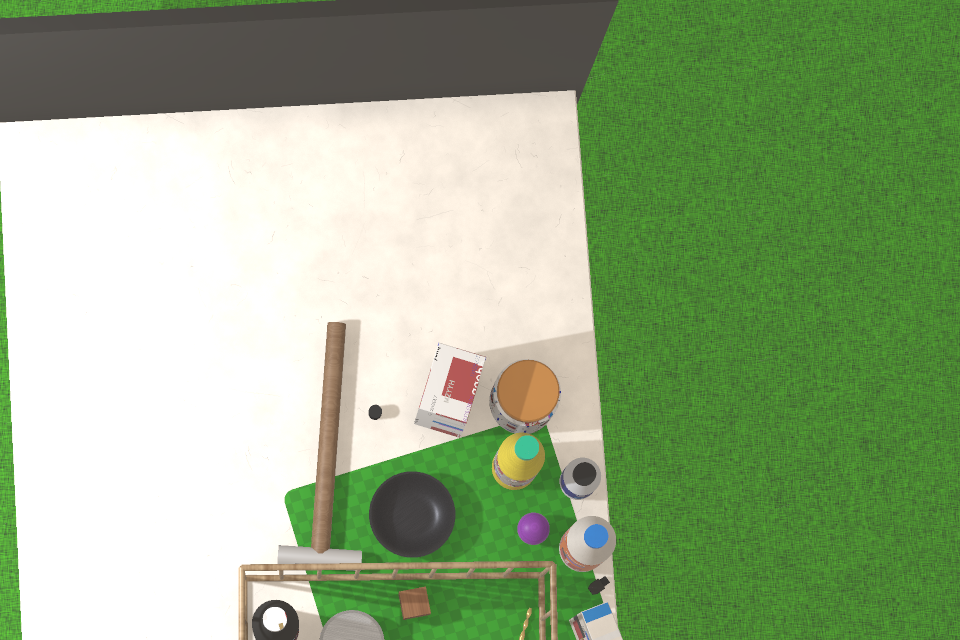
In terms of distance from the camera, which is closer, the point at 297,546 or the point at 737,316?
the point at 297,546

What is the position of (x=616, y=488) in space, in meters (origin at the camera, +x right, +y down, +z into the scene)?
(0.211, 0.261, 4.607)

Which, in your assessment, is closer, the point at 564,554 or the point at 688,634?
the point at 564,554

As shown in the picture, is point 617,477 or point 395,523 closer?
point 395,523

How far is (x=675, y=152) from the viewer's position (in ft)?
15.414

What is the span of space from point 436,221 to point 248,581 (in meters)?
0.545

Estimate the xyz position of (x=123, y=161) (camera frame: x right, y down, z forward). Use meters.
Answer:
(-0.479, -0.213, 3.998)

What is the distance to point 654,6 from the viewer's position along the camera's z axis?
473.4cm

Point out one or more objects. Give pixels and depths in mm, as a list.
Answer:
- ball [533, 528]: 3909 mm
- bowl [412, 514]: 3941 mm

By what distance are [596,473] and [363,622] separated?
36.1cm

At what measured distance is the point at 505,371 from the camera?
12.686ft

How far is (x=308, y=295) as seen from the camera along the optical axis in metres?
3.984

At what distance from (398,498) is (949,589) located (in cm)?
108.6

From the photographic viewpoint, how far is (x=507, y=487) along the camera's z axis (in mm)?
3944

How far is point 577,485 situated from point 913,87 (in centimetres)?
118.2

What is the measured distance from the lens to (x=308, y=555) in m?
3.902

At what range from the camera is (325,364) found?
3.951 meters

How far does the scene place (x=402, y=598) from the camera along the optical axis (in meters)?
3.891
